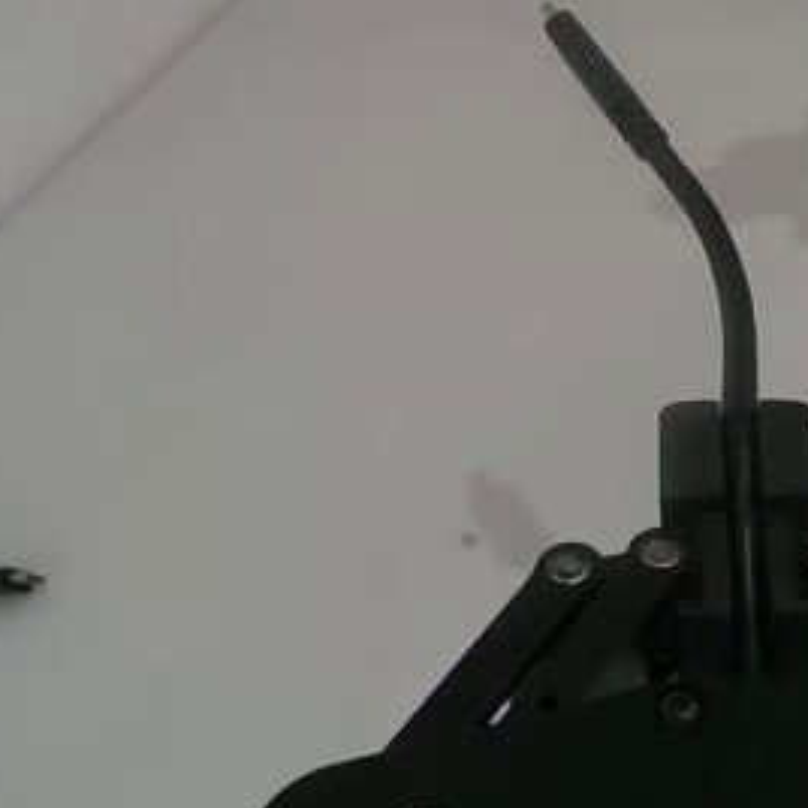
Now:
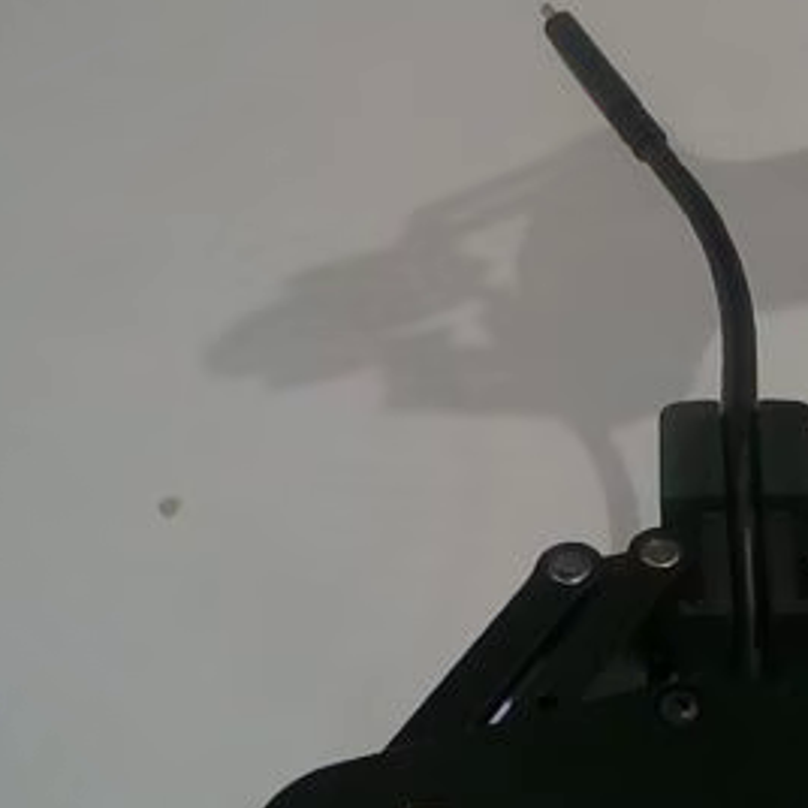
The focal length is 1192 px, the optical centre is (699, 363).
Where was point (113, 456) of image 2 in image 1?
[401, 498]
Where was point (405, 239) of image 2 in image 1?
[635, 305]
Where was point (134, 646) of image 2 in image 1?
[436, 659]
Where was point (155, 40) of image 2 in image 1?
[393, 130]
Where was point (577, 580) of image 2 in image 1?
on the gripper
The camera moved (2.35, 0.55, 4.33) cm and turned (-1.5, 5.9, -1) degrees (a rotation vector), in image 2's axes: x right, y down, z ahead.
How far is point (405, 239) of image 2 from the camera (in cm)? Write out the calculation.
Same point in image 1: (635, 305)
Lens distortion: small
Without the rotation = (635, 305) rotated by (1.5, -5.9, 1) degrees = (512, 271)
Parallax in x = 512 - 405 = 107 px
Pixels from centre = 512 - 699 = -187 px
Depth = (focal length * move right - pixels from centre * move ahead) / parallax = (1192 * 2.35 - (-187) * 4.33) / 107 = (2801.2 - (-809.71)) / 107 = 3610.91 / 107 = 33.7 cm
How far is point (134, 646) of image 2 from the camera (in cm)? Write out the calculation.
Same point in image 1: (436, 659)
Lens distortion: small
Without the rotation = (436, 659) rotated by (1.5, -5.9, 1) degrees = (301, 628)
Parallax in x = 301 - 134 = 167 px
Pixels from centre = 301 - 699 = -398 px
Depth = (focal length * move right - pixels from centre * move ahead) / parallax = (1192 * 2.35 - (-398) * 4.33) / 167 = (2801.2 - (-1723.34)) / 167 = 4524.54 / 167 = 27.1 cm
